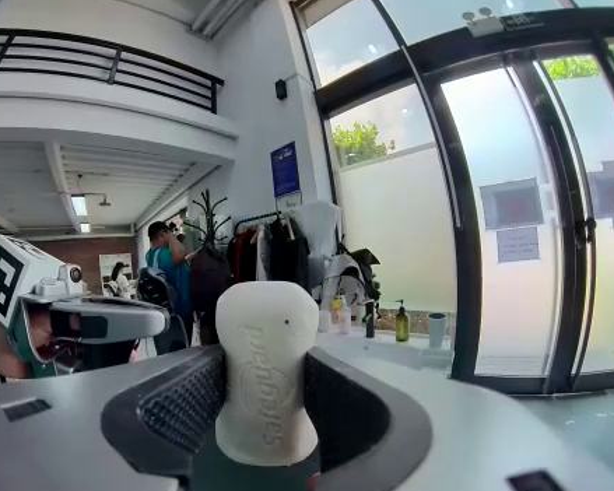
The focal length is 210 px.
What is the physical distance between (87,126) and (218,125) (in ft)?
4.409

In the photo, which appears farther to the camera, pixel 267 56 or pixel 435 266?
pixel 267 56

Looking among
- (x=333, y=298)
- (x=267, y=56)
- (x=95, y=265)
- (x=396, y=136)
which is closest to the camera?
(x=333, y=298)

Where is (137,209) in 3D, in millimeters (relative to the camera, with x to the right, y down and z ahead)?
(-3862, -869, 3862)

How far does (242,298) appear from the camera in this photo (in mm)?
90

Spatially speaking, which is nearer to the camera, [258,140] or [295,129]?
[295,129]

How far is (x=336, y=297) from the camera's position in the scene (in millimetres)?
1293

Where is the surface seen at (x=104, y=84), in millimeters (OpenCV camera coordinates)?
(-1732, -1488, 1059)

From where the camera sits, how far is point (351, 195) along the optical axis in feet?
6.180

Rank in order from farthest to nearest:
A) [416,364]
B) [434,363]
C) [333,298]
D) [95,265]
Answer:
[95,265] → [333,298] → [416,364] → [434,363]

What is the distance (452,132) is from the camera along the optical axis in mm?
1318

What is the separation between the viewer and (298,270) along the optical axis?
145.0cm

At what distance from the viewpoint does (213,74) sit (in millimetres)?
2268

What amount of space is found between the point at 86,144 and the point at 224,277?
182.9 centimetres

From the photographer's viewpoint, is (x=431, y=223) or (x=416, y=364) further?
(x=431, y=223)

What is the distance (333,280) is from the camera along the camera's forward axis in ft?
4.392

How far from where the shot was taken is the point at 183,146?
5.773 feet

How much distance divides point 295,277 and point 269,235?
37.2cm

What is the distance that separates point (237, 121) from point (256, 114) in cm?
36.3

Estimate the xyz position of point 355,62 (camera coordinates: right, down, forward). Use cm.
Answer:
(54.2, -175.9, 168.0)

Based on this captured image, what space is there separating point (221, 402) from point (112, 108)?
2386 millimetres

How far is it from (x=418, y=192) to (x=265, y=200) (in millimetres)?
1346

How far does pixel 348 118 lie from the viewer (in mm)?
1851
